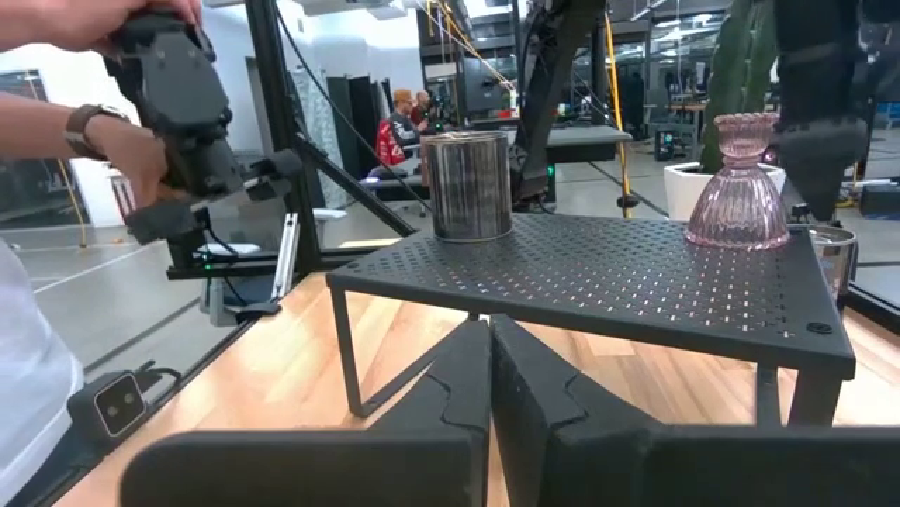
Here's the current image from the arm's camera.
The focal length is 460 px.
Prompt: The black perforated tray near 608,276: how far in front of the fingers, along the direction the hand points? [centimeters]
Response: Close to 18.2cm.

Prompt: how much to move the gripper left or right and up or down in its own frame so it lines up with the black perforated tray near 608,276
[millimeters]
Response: You'd move 96mm right and 63mm down.

